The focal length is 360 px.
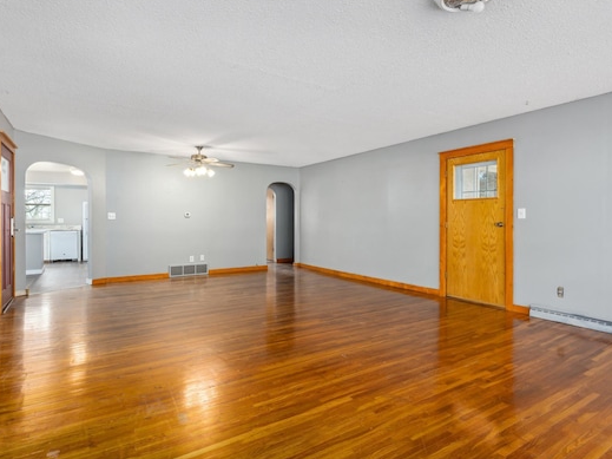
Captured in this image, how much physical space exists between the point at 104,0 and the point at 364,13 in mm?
1570

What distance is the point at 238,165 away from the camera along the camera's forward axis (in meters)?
7.86

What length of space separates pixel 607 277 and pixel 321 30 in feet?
12.4

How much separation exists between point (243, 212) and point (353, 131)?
11.5 ft

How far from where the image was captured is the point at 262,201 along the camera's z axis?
8.20 m

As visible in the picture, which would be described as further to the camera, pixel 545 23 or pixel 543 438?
pixel 545 23

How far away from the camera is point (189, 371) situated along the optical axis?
2624mm

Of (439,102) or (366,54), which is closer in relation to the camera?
(366,54)

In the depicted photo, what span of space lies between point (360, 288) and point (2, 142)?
17.4ft

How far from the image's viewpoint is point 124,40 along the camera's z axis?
8.32 feet

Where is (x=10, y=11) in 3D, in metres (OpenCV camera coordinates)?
(-1.84, -1.35, 2.16)

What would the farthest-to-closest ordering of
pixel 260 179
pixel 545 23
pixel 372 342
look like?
pixel 260 179, pixel 372 342, pixel 545 23

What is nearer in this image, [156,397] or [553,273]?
[156,397]

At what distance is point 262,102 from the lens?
154 inches

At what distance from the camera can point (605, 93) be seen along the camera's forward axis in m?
3.88

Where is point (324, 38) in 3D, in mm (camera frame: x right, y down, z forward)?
(129, -1354, 2587)

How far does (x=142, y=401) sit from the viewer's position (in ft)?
7.05

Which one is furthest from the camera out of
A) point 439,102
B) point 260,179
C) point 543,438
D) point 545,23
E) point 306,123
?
point 260,179

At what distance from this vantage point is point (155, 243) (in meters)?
6.86

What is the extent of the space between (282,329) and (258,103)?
2442 mm

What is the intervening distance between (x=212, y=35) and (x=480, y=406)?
2.95 meters

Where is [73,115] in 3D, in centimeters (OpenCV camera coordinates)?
(-285, -140, 429)

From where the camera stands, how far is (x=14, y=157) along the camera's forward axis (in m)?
4.81
